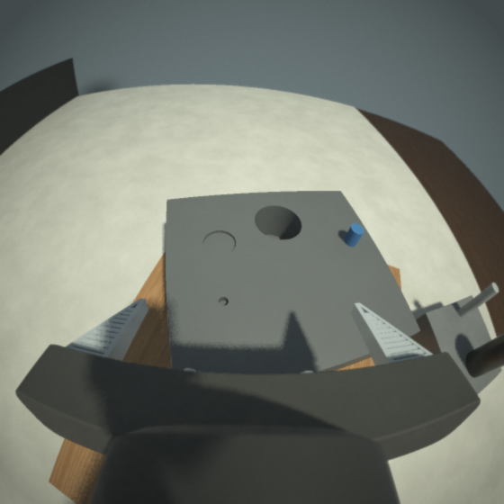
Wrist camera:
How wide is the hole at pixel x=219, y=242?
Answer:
2.8cm
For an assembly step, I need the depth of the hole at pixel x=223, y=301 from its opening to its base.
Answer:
0.6cm
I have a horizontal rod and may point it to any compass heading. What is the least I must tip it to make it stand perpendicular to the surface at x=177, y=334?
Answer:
90 degrees
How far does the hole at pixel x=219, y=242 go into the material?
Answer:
0.3cm
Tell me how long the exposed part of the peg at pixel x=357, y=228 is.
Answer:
1.8cm
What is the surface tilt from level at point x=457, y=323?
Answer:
0 degrees
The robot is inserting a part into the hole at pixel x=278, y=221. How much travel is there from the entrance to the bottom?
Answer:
4.4cm
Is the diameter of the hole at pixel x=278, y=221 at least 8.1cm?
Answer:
Nope
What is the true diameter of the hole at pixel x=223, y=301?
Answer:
0.7cm
